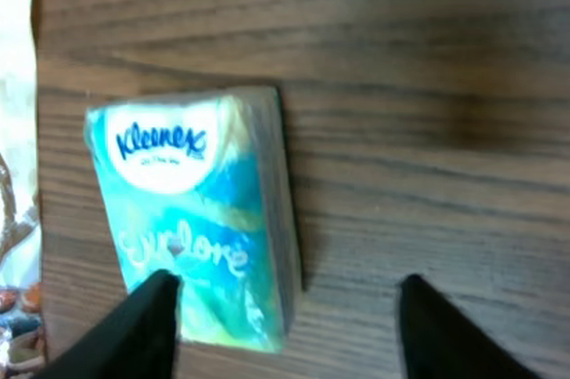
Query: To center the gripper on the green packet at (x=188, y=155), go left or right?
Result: From what I can see, left.
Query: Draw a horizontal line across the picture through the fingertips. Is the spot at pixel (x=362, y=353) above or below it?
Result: In the picture, the spot at pixel (x=362, y=353) is below the fingertips.
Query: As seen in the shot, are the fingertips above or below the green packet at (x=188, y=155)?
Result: In the shot, the fingertips are below the green packet at (x=188, y=155).
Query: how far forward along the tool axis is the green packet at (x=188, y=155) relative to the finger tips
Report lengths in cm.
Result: About 3.2cm, forward only.
